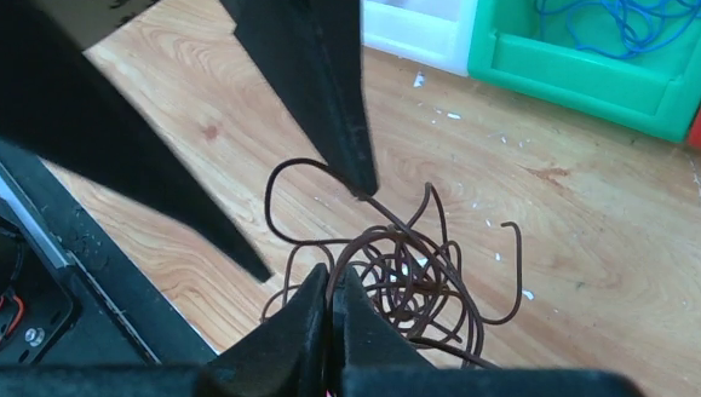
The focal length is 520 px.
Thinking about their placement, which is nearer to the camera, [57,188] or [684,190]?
[684,190]

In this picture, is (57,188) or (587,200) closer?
(587,200)

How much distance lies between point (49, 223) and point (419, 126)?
0.353m

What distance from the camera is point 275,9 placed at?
0.119m

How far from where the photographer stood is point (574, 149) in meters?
0.293

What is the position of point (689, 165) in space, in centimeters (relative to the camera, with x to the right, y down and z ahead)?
(17.4, -1.7, 26.4)

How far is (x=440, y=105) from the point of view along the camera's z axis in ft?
1.126

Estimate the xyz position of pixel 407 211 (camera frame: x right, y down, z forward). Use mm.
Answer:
(35, 8, 319)

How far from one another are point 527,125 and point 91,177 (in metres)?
0.269

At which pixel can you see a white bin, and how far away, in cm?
(412, 27), 32.6 cm

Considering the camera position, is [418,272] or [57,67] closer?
[57,67]

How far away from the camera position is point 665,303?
24.1cm

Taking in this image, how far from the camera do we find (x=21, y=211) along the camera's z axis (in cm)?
48.3

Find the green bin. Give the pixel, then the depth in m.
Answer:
[575,75], 0.267 m

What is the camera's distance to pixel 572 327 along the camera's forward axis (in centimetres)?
25.3

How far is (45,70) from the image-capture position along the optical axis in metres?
0.076

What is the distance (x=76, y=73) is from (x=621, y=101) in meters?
0.251

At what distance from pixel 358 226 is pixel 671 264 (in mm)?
171

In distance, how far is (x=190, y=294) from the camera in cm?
35.8
